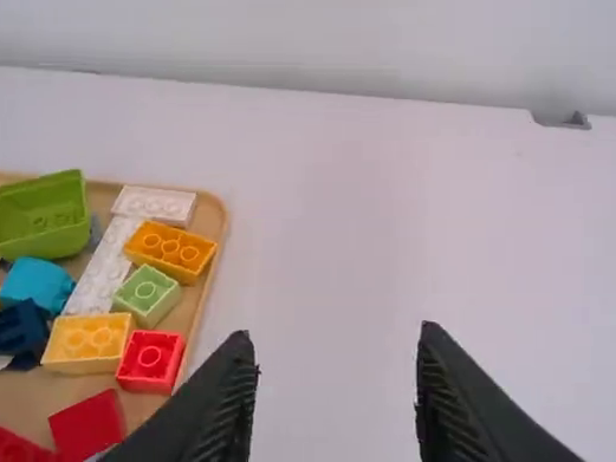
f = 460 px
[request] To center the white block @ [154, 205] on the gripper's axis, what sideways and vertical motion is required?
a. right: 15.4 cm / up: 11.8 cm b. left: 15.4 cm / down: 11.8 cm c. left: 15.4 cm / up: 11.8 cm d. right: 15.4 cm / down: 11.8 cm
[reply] b
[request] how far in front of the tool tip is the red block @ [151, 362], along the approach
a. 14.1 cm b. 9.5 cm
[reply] a
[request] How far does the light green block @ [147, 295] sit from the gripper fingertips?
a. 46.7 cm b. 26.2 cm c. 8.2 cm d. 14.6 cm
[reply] b
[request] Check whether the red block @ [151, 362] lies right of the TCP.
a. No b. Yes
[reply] a
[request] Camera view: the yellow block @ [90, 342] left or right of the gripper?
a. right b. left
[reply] b
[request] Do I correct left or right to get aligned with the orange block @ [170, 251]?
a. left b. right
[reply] a
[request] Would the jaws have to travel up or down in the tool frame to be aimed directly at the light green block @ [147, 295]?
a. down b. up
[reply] a
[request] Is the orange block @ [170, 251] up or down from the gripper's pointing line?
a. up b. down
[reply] b
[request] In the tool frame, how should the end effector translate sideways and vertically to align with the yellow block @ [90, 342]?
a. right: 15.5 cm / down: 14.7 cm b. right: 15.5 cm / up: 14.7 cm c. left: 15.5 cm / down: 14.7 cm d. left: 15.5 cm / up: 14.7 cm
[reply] c
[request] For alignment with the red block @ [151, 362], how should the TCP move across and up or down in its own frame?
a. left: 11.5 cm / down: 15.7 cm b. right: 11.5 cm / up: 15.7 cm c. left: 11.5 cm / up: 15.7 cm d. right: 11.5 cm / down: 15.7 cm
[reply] a
